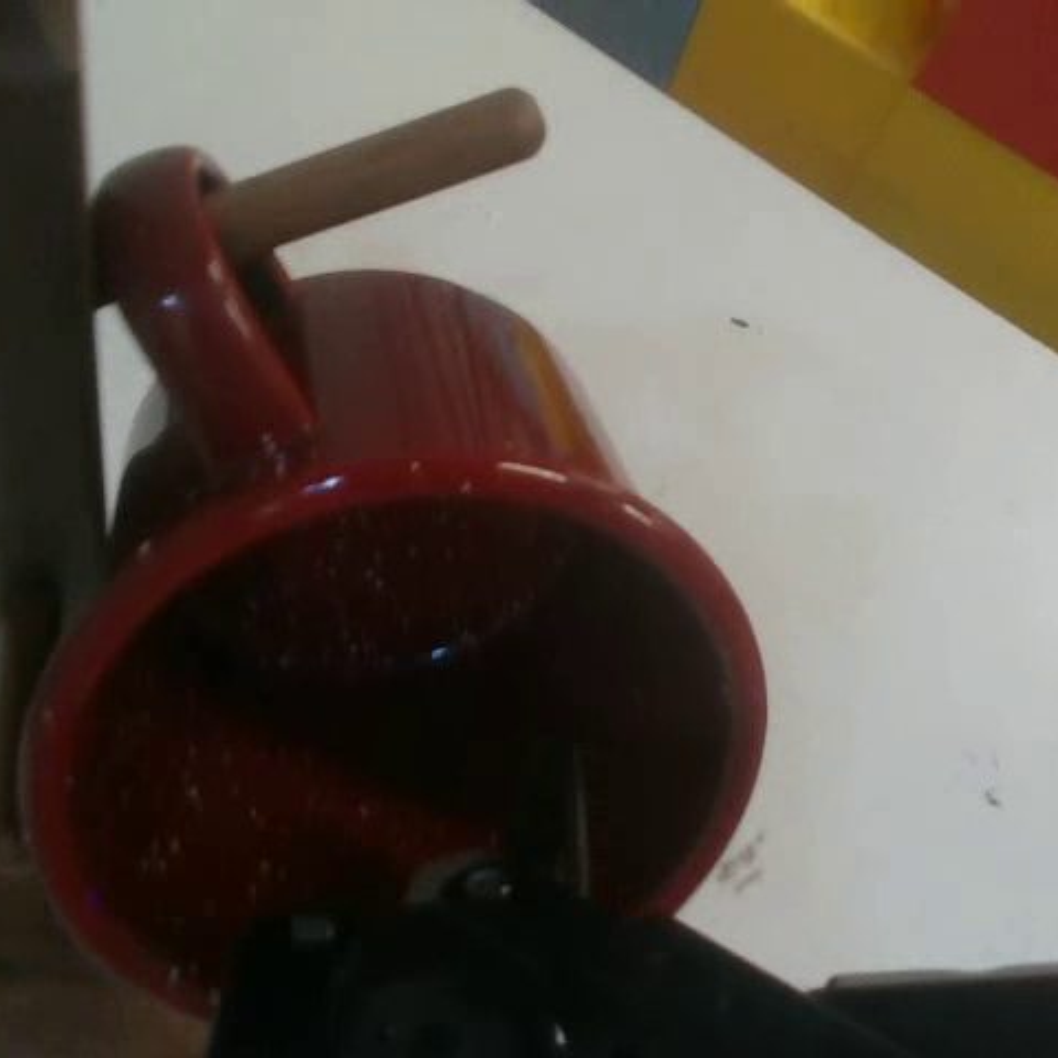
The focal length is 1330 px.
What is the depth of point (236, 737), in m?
0.24
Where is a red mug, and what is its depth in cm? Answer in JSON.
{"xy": [395, 574], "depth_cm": 25.7}
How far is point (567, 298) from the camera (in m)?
0.56
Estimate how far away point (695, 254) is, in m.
0.59
